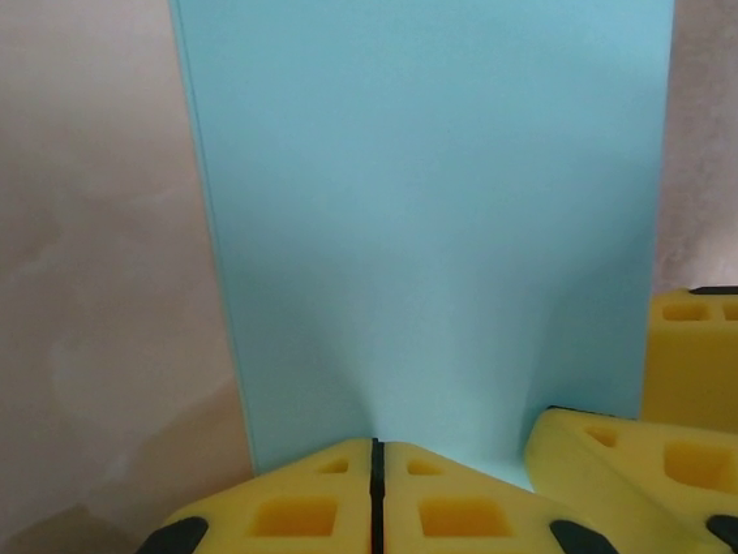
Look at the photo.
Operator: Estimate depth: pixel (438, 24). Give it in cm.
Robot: 8.0 centimeters
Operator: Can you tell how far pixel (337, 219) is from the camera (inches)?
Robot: 3.1 inches
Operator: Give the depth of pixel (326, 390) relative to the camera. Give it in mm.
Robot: 85 millimeters
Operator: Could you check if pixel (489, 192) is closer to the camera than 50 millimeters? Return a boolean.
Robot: false
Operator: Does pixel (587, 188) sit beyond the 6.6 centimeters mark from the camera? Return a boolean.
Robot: true
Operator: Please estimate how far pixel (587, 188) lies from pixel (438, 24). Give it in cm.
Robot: 4.3 centimeters
